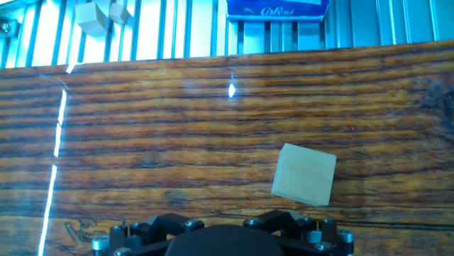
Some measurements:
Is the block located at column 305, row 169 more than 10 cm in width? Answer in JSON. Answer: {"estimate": false}
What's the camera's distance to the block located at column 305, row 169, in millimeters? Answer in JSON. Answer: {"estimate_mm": 374}
